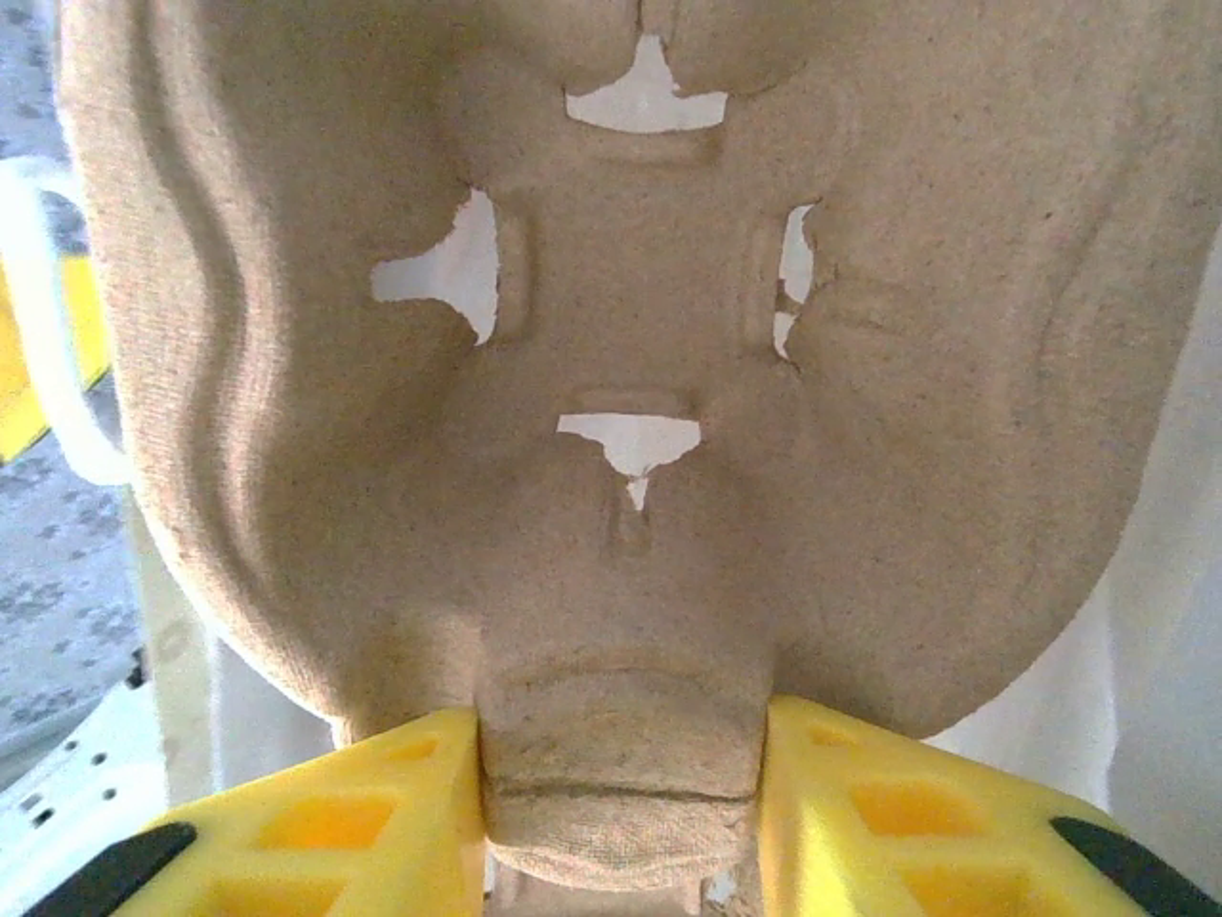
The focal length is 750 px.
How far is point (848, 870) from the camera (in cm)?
5.7
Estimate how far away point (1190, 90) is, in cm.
6.3
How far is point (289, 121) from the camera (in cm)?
6.9
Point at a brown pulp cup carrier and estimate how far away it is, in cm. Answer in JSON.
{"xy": [631, 344], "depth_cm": 10.0}
